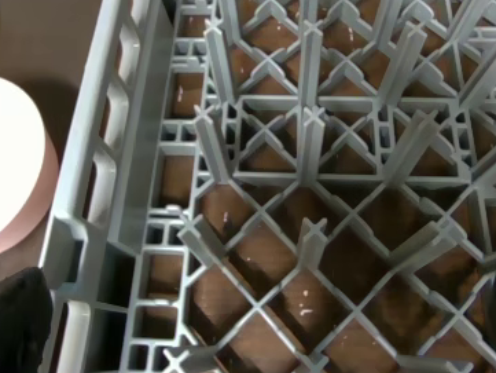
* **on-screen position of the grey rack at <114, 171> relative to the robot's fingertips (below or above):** Above.
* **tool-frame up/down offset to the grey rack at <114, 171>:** Down by 4.1 centimetres.
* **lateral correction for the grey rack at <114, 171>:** Left.
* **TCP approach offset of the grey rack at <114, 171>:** 13.4 centimetres.
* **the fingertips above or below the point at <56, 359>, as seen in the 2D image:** Above.
